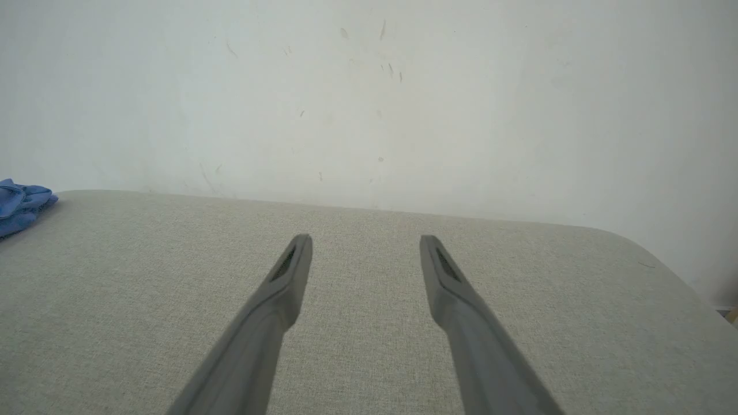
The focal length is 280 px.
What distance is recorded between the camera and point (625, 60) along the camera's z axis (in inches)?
16.75

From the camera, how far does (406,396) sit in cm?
21.2

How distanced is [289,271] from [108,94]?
72.2 centimetres

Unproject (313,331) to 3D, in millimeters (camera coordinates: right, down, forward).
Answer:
(-46, 110, 253)

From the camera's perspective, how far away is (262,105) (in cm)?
53.7

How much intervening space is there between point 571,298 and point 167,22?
726mm

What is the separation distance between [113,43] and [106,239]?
39.4cm

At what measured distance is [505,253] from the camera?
374 mm

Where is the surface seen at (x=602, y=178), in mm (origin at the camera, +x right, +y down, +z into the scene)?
(449, -53, 529)

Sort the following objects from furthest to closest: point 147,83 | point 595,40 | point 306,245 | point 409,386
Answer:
point 147,83 → point 595,40 → point 409,386 → point 306,245

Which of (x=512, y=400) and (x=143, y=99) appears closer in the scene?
(x=512, y=400)

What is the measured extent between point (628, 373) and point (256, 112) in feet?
2.052

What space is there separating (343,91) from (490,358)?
1.670 ft

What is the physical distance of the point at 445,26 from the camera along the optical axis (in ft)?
1.436

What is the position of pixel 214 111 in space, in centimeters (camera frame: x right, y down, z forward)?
(-29.4, -18.6, 55.4)

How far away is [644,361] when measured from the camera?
0.245 meters

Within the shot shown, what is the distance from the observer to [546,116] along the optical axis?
48.6 cm

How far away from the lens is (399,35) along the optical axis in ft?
1.480

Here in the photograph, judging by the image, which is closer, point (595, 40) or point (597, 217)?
point (595, 40)

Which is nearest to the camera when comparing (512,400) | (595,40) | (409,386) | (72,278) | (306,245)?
(512,400)

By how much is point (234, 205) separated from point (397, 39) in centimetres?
37.7

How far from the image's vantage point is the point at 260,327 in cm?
7.3

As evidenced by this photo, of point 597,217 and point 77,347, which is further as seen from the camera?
point 597,217
